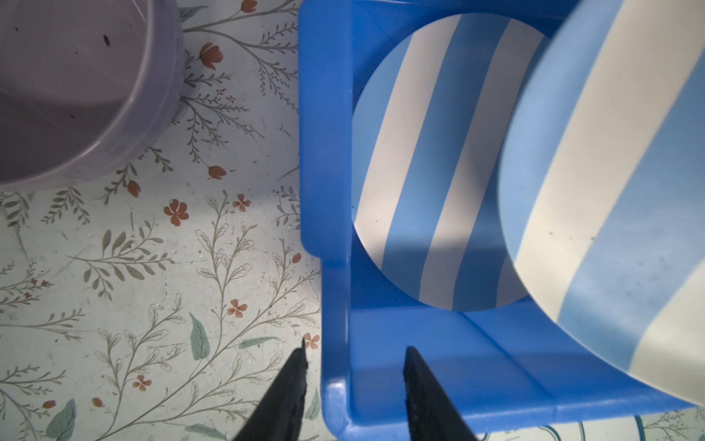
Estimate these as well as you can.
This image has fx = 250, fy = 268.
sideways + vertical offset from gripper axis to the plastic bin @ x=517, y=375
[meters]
0.087 metres to the right, then 0.038 metres down

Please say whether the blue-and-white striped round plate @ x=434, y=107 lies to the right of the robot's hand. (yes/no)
yes

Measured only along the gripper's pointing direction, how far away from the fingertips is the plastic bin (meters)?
approx. 0.019 metres

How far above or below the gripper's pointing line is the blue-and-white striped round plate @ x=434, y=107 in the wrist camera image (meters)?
0.075 metres up

